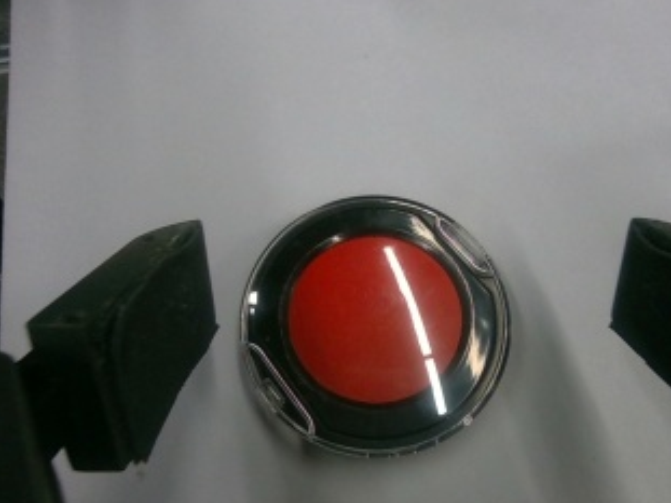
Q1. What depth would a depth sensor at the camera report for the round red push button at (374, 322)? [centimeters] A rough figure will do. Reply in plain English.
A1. 11 centimeters or so.

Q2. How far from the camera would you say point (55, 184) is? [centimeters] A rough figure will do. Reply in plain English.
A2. Around 13 centimeters.

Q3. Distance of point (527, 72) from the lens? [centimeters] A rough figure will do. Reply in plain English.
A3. It's roughly 15 centimeters from the lens.

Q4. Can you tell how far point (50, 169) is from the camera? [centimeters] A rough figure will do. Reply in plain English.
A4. 14 centimeters.

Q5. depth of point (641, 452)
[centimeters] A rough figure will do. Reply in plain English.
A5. The camera is 10 centimeters from point (641, 452).

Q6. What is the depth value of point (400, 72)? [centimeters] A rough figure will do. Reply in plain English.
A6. The camera is 15 centimeters from point (400, 72).

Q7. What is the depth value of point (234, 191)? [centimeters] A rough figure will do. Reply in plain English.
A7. Estimated at 13 centimeters.

